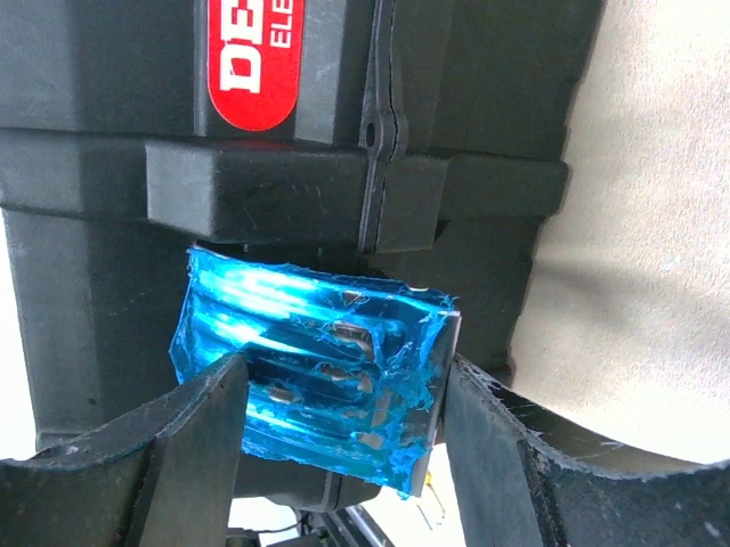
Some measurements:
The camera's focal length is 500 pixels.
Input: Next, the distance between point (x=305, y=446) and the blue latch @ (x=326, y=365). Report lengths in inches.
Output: 1.0 inches
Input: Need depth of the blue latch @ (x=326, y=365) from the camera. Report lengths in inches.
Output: 5.3 inches
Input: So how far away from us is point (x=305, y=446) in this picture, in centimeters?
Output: 14.0 centimeters
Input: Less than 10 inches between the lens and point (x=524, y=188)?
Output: Yes
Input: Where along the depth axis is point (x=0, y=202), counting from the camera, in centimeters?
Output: 13.0 centimeters
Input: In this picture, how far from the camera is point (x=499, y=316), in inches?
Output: 8.9 inches
